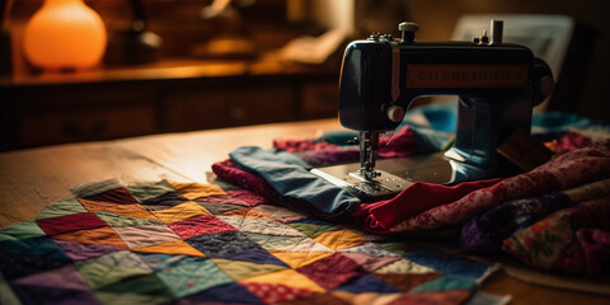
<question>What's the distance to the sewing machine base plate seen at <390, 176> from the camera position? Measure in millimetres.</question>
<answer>1263 mm</answer>
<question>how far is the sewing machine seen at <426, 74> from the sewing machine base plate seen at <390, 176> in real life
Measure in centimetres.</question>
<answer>15.5 cm</answer>
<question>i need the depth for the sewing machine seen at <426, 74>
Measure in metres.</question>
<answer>1.255 m</answer>
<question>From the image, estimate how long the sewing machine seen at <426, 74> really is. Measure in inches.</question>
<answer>14.9 in</answer>
